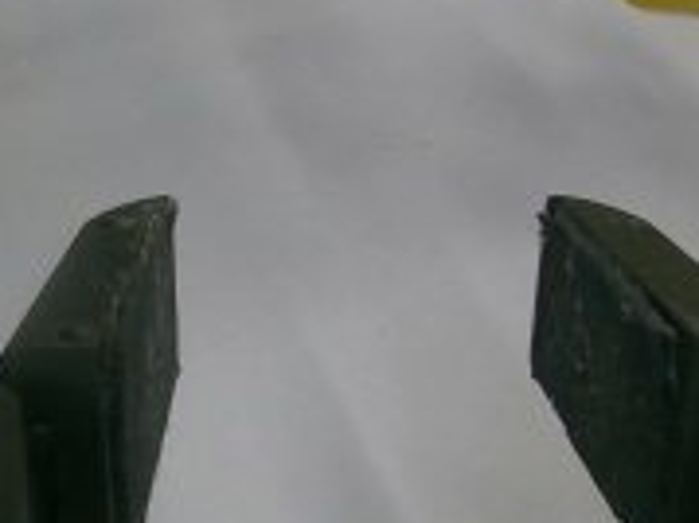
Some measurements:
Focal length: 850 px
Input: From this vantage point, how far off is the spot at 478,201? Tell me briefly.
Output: I'd estimate 8.5 inches.
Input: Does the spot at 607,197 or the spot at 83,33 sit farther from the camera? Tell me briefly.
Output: The spot at 83,33, by depth.
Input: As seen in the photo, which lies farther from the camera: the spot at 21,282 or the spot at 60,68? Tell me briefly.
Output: The spot at 60,68 is the farther one.
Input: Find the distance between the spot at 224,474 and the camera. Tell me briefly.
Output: About 7.2 inches from the camera.
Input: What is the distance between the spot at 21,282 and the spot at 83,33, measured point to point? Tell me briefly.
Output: It comes to 3.8 inches.
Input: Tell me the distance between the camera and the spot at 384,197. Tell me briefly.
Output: Roughly 8.6 inches.
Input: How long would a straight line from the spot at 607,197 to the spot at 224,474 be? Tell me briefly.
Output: Approximately 4.4 inches.
